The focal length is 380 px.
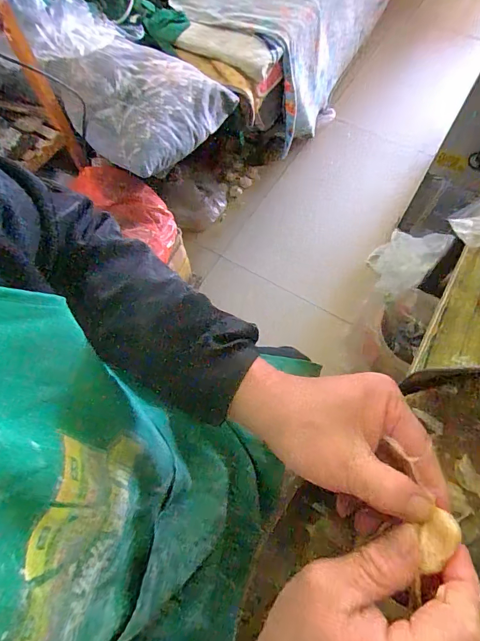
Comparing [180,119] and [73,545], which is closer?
[73,545]

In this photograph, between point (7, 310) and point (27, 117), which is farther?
point (27, 117)

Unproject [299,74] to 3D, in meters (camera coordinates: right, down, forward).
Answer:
(0.190, -0.781, 1.191)

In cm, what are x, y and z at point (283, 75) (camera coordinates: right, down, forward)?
(13.0, -72.8, 111.5)

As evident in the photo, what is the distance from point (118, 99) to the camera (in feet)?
2.918

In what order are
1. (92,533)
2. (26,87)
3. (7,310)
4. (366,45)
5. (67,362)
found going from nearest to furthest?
(7,310) < (67,362) < (92,533) < (26,87) < (366,45)

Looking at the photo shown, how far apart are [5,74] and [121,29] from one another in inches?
13.18

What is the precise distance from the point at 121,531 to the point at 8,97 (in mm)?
968

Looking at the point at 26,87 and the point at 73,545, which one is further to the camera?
the point at 26,87

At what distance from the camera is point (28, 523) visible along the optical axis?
9.73 inches

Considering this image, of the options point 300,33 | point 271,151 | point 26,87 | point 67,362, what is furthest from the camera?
point 271,151

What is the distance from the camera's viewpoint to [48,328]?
10.48 inches

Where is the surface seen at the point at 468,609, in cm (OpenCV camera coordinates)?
(10.8, 13.6, 18.4)

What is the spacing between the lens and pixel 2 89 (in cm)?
85.8

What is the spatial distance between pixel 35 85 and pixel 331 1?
984 mm

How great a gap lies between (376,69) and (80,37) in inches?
51.85

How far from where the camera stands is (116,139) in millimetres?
875

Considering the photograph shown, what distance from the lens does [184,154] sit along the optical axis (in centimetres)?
88.8

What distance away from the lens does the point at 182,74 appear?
3.040ft

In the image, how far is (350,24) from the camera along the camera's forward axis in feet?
4.702

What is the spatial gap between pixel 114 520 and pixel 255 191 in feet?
4.393

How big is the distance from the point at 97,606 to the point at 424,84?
2.038 metres

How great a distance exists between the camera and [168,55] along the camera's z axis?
3.279 feet
